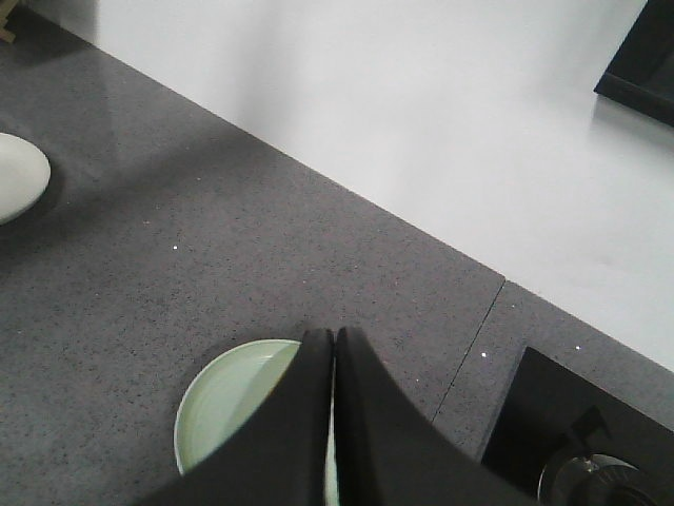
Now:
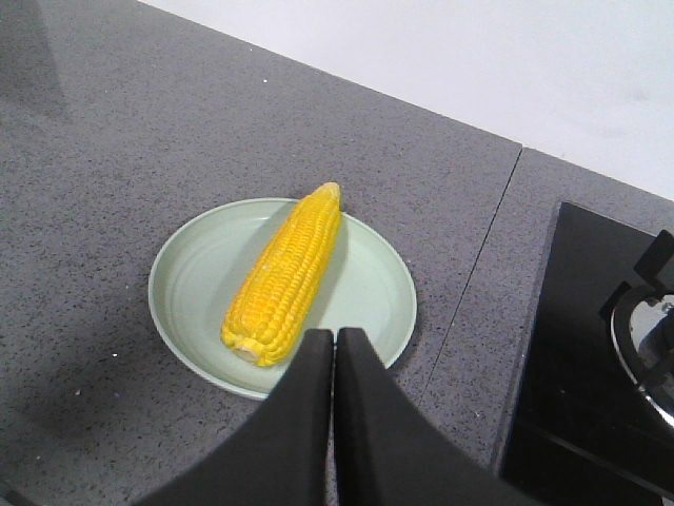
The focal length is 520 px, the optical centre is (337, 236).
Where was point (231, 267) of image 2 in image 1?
[239, 401]
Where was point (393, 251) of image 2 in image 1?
hidden
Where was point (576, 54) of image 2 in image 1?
[554, 219]
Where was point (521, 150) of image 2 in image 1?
[503, 283]
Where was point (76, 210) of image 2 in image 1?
[125, 335]
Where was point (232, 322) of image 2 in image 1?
hidden
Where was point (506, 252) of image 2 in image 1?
[468, 395]
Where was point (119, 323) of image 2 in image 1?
[150, 448]
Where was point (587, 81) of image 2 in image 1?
[562, 241]
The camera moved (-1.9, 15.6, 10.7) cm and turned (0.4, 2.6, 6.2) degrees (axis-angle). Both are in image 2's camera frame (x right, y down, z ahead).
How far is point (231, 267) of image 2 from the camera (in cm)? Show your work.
Match in image 1: (239, 401)
Lens distortion: small
Without the rotation = (239, 401) rotated by (-0.4, -2.6, -6.2) degrees = (233, 418)
Parallax in y = 418 - 267 = 151 px
Pixels from centre = 418 - 236 = 182 px
Depth = (focal length * move down - pixels from centre * move ahead) / parallax = (520 * 15.6 - 182 * 10.7) / 151 = (8112 - 1947.4) / 151 = 6164.6 / 151 = 40.8 cm
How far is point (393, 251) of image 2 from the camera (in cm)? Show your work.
Match in image 1: hidden, so can't triangulate
Depth: about 42.7 cm
